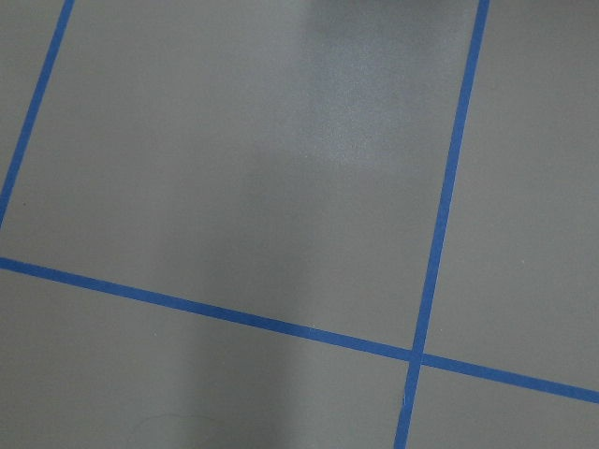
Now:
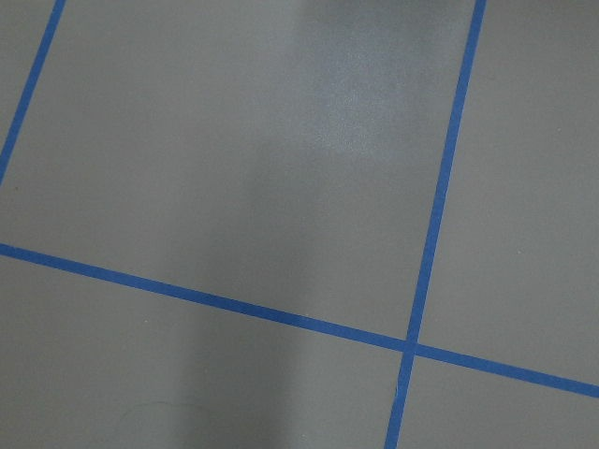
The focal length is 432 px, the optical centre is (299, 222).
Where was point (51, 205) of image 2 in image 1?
[59, 220]
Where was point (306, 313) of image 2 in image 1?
[313, 325]
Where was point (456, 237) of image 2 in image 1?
[460, 247]
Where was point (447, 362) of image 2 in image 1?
[453, 371]
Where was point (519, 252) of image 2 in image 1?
[523, 261]
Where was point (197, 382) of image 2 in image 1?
[206, 394]
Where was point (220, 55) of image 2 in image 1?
[224, 69]
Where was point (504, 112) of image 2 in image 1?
[507, 122]
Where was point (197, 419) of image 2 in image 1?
[207, 431]
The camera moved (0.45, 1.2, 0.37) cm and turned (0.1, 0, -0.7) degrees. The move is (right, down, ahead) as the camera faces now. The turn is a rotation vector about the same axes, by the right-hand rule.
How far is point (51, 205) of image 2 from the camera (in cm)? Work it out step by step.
Same point in image 1: (59, 220)
Lens distortion: small
With the camera's turn undone = (59, 220) rotated by (-0.1, 0, 0.7) degrees = (59, 218)
Disparity in y = 218 − 205 = 13 px
Pixels from centre = 218 − 222 = -4 px
Depth = (focal length × move down − pixels from centre × move ahead) / disparity = (432 × 1.2 − (-4) × 0.37) / 13 = (518.4 − (-1.48)) / 13 = 519.88 / 13 = 40.0 cm
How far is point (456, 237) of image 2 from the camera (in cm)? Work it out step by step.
Same point in image 1: (460, 247)
Lens distortion: small
With the camera's turn undone = (460, 247) rotated by (-0.1, 0, 0.7) degrees = (460, 250)
Disparity in y = 250 − 237 = 13 px
Pixels from centre = 250 − 222 = 28 px
Depth = (focal length × move down − pixels from centre × move ahead) / disparity = (432 × 1.2 − 28 × 0.37) / 13 = (518.4 − 10.36) / 13 = 508.04 / 13 = 39.1 cm
